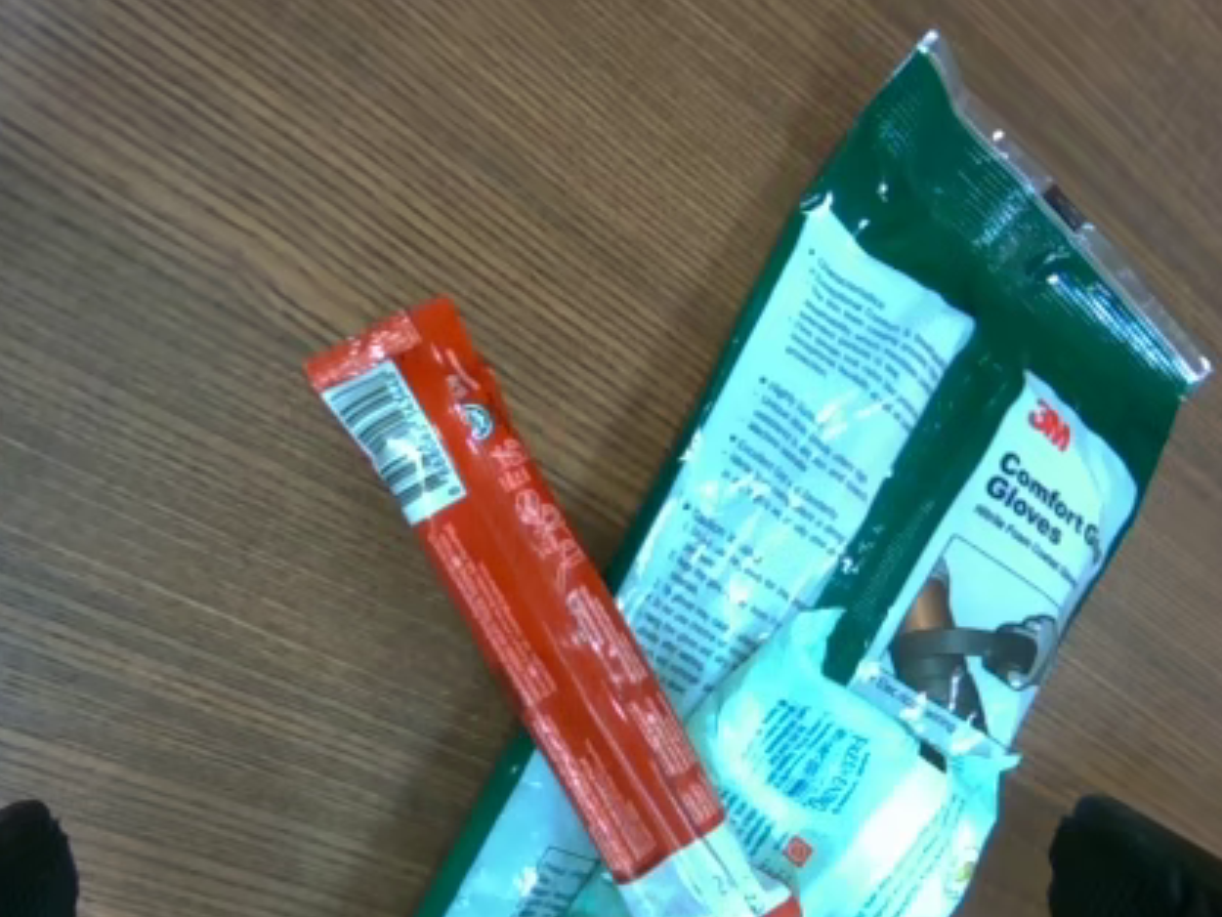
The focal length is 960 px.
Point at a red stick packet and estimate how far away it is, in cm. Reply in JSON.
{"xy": [405, 385], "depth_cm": 19.2}
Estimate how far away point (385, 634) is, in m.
0.202
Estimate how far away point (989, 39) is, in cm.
24.3
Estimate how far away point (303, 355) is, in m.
0.190
